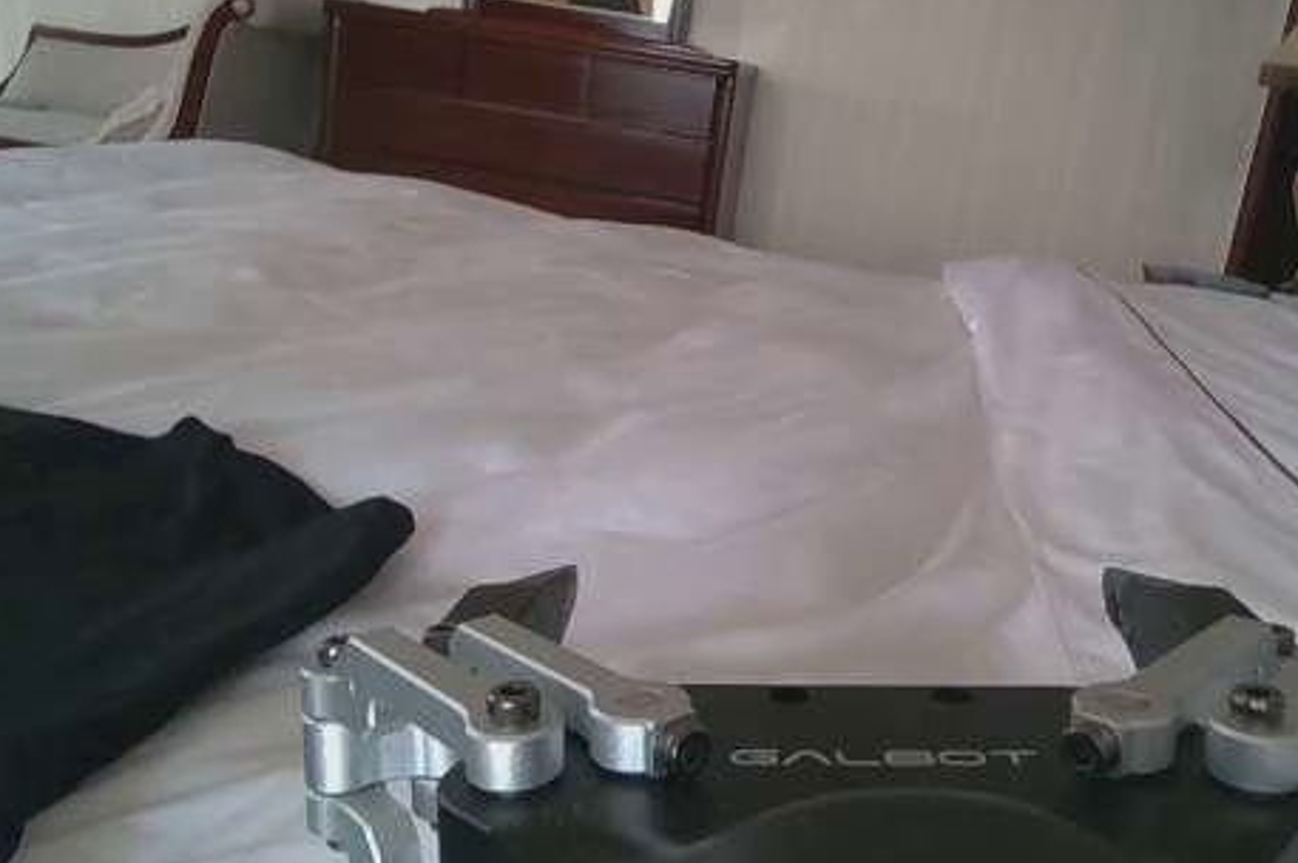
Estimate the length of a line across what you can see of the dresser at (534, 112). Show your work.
Real size ≈ 117.0 cm
Edge pixels: (328, 86), (740, 139)
Apparent size = √((740 - 328)² + (139 - 86)²) = 415 px
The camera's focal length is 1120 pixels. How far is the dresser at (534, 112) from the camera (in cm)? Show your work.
Depth = focal length · real size / apparent size = 1120 · 117.0 / 415 = 315.8 cm
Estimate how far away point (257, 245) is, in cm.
102.9
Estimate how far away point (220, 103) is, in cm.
295.3
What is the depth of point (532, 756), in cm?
12.6
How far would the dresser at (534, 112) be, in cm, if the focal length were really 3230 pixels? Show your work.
Depth = focal length · real size / apparent size = 3230 · 117.0 / 415 = 910.6 cm
